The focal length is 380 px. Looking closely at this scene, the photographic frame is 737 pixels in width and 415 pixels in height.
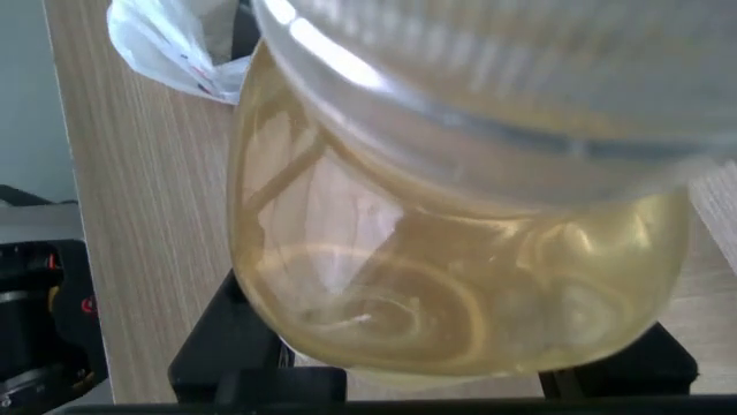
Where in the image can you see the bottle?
(462,231)

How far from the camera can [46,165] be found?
87.4cm
